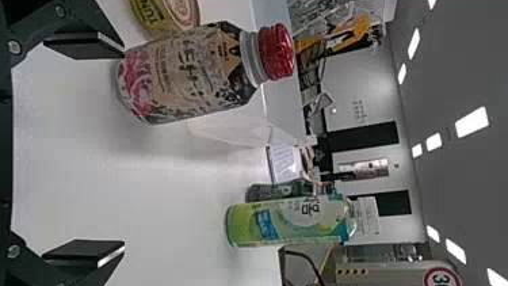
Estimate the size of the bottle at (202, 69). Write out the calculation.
True size ≈ 13.5 cm
Edges: (119, 86), (293, 52)
Apparent size = √((293 - 119)² + (86 - 52)²) = 177 px
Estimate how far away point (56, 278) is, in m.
0.095
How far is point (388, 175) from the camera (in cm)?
620.1
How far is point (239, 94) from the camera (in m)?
0.214
